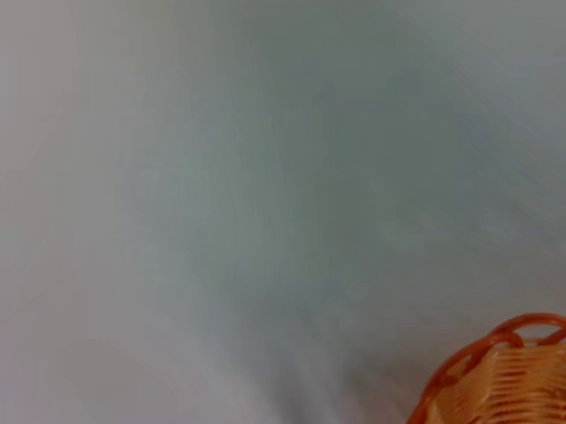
At what distance from the camera does the surface at 147,178 appear? Answer in inches. Answer in JSON.
Answer: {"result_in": 8.9}
At what distance from the camera does the surface at 404,282 appear? Answer in inches. Answer in JSON.
Answer: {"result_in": 8.8}
At what distance from the camera does the surface at 456,245 appear? Answer in inches. Answer in JSON.
Answer: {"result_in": 9.1}
At what distance from the camera does the surface at 319,286 appear? Answer in inches. Answer in JSON.
Answer: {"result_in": 8.7}
At what distance from the camera does the surface at 51,219 appear? Answer in inches. Answer in JSON.
Answer: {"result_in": 8.6}
At what distance from the camera does the surface at 77,331 appear? Answer in inches. Answer in JSON.
Answer: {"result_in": 8.1}
Would you say the surface at 72,155 sits under 5 inches away from the camera? Answer in JSON.
Answer: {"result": false}
